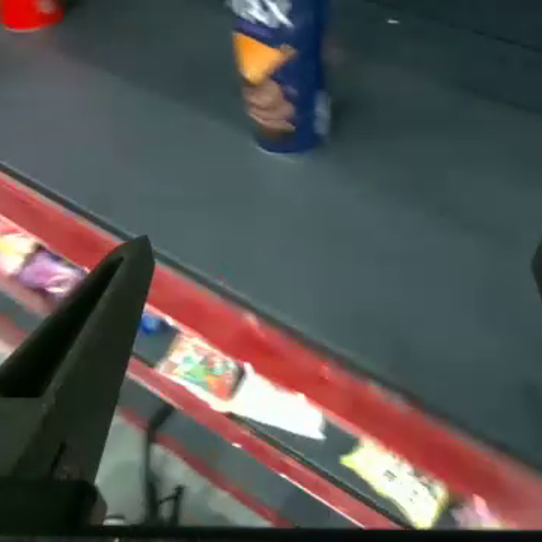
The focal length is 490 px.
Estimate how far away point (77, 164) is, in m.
0.406
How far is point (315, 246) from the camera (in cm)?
35.4
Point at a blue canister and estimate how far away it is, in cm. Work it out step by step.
Location: (279, 32)
Edge pixels: (242, 77), (322, 75)
Span in the image = √((322 - 242)² + (77 - 75)²) = 80 px
True span ≈ 5.6 cm
Distance = focal length · true span / span in the image = 490 · 5.6 / 80 = 34.3 cm
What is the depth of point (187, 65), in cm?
48.5
